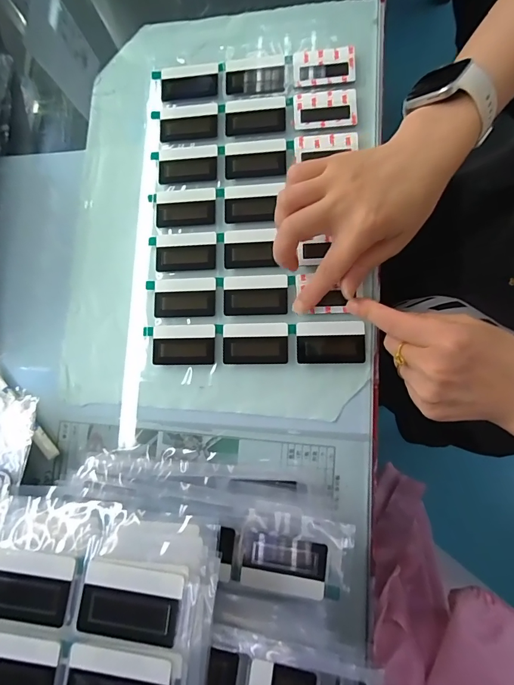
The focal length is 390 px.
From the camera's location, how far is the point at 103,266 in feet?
1.180

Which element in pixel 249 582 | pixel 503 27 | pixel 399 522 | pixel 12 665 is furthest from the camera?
pixel 399 522

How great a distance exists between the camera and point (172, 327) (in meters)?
0.333

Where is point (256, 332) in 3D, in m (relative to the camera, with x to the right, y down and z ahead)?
(0.000, -0.009, 0.323)

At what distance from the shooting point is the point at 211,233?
339mm

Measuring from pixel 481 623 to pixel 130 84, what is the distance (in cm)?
65.0

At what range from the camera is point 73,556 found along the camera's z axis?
21.7 cm

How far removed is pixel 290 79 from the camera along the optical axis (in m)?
0.347

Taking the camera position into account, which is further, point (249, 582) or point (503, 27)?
point (503, 27)

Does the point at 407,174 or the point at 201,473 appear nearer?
the point at 407,174

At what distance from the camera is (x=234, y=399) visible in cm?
32.4

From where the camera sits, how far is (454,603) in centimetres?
42.3

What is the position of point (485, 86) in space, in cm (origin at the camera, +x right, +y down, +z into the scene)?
(15.9, -17.8, 26.9)

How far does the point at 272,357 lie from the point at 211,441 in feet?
0.285

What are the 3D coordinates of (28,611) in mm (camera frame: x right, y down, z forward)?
(-123, 146, 210)

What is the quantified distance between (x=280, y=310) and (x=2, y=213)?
11.31 inches

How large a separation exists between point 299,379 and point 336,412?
40mm

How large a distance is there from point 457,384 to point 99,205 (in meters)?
0.339

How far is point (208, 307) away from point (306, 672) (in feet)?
0.816

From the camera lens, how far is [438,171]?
0.911 feet

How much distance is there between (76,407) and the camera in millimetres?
342

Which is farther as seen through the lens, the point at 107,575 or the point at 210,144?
the point at 210,144

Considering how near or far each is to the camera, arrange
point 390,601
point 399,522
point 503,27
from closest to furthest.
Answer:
point 503,27, point 390,601, point 399,522
